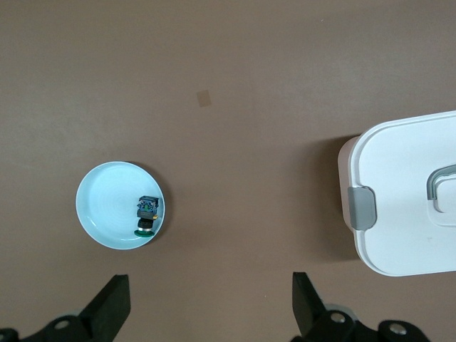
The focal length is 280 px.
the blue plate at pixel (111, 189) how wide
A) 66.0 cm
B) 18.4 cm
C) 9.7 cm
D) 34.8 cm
B)
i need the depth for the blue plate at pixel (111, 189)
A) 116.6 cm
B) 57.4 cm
B)
